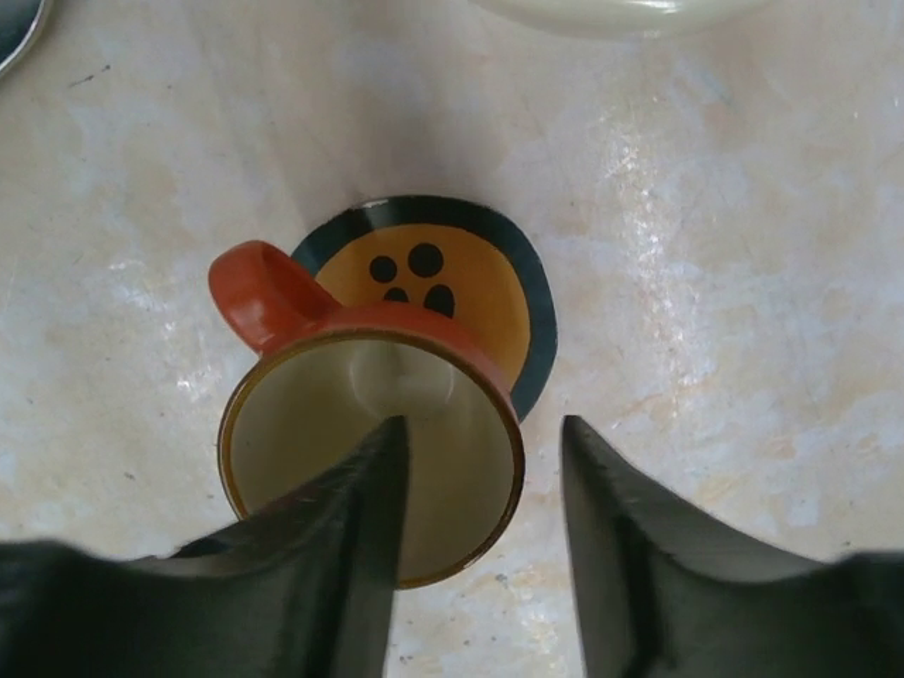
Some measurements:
Left or right of the claw is the round coaster @ 524,302?

right

What's the along-axis gap between the gripper tips and the round coaster @ 524,302 (metres)?

0.042

Straight-line distance, gripper fingertips to the small brown cup @ 461,459 (metres)?

0.012

